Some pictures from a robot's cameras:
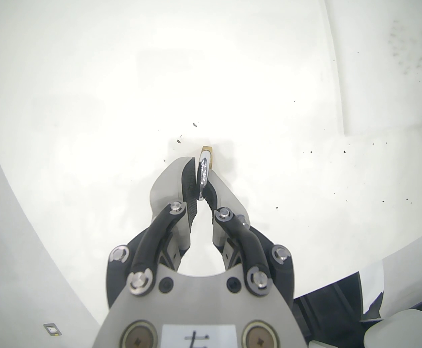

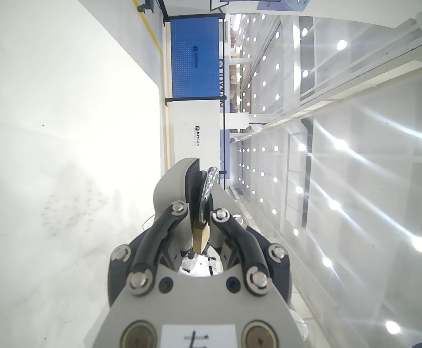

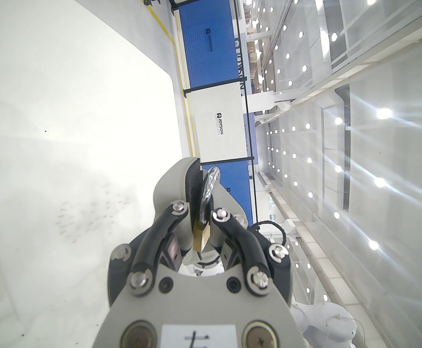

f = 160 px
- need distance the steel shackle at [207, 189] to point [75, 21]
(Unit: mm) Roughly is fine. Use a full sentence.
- Point [75, 21] lies at a distance from the steel shackle at [207, 189] of about 346 mm.
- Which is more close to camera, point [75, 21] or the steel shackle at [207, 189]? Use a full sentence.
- Looking at point [75, 21] and the steel shackle at [207, 189], the camera sits closer to the steel shackle at [207, 189].
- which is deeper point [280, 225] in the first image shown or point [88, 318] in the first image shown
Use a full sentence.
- Comparing point [280, 225] in the first image shown with point [88, 318] in the first image shown, the object at greater depth is point [88, 318] in the first image shown.
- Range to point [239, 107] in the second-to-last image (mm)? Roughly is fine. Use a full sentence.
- The depth at point [239, 107] in the second-to-last image is 6908 mm.
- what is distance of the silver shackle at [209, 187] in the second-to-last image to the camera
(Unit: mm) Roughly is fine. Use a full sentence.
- The silver shackle at [209, 187] in the second-to-last image appears at a camera distance of 123 mm.
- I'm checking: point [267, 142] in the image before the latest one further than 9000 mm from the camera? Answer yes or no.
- no
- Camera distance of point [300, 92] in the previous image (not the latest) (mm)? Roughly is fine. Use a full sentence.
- The estimated depth of point [300, 92] in the previous image (not the latest) from the camera is 4456 mm.
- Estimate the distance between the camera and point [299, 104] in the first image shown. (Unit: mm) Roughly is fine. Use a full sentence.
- The depth of point [299, 104] in the first image shown is 164 mm.
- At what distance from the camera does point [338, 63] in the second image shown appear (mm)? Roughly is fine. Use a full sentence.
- Point [338, 63] in the second image shown has a depth from the camera of 3248 mm.
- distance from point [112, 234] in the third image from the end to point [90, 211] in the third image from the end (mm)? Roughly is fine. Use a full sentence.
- The 3D distance between point [112, 234] in the third image from the end and point [90, 211] in the third image from the end comes to 36 mm.
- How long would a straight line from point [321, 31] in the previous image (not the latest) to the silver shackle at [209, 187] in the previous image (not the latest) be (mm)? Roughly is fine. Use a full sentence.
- The distance separating point [321, 31] in the previous image (not the latest) and the silver shackle at [209, 187] in the previous image (not the latest) is roughly 5407 mm.
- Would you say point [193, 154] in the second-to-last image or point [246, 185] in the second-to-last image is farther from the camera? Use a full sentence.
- Between point [193, 154] in the second-to-last image and point [246, 185] in the second-to-last image, the greater distance from the camera belongs to point [246, 185] in the second-to-last image.
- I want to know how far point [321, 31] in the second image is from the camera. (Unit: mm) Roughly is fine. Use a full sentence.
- Looking through the camera, point [321, 31] in the second image is about 3515 mm away.
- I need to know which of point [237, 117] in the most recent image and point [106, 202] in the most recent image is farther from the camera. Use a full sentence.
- As for point [237, 117] in the most recent image and point [106, 202] in the most recent image, the farther away is point [237, 117] in the most recent image.
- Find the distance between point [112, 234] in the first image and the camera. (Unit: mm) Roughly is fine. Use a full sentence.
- The image puts point [112, 234] in the first image at a depth of 180 mm.
